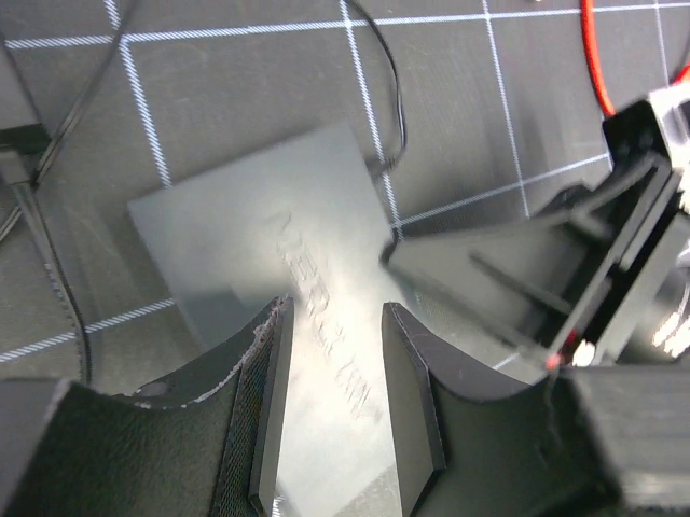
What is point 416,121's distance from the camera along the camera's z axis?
0.24 metres

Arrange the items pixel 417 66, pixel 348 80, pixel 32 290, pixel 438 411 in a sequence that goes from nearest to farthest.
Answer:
pixel 438 411 < pixel 32 290 < pixel 348 80 < pixel 417 66

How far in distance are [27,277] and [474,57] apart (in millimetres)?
259

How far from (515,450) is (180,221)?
14.1cm

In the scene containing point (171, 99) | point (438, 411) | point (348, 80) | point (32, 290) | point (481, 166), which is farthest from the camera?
point (481, 166)

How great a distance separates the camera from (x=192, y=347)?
0.602 feet

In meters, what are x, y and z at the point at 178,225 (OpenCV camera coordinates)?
(-0.062, -0.013, 0.156)

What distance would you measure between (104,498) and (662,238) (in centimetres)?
21.0

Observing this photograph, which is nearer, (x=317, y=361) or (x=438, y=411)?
(x=438, y=411)

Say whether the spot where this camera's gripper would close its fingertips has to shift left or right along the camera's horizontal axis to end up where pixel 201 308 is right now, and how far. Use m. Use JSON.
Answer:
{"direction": "left", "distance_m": 0.052}

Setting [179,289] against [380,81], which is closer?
[179,289]

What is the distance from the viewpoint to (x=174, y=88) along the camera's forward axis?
7.05 inches

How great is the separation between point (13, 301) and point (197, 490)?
139mm

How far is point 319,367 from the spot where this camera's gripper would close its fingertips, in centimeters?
4.8

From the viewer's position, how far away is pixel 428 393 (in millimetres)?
77

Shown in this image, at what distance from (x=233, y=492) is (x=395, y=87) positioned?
21.4 centimetres

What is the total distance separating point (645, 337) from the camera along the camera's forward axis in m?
0.18

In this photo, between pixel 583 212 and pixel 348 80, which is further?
pixel 348 80

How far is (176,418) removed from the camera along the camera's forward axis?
0.151 ft

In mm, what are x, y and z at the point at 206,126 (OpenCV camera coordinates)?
(-62, -59, 185)

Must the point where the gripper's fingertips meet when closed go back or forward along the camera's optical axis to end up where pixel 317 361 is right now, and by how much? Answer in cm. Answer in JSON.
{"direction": "forward", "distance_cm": 3.7}

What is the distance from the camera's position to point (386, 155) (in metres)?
0.23

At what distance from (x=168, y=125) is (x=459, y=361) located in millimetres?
154

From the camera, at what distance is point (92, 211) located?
165 millimetres

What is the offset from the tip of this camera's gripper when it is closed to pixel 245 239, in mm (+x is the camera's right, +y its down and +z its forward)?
(-37, -27, 18)

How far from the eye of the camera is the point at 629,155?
0.23m

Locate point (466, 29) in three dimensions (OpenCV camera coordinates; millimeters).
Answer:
(73, -141, 256)
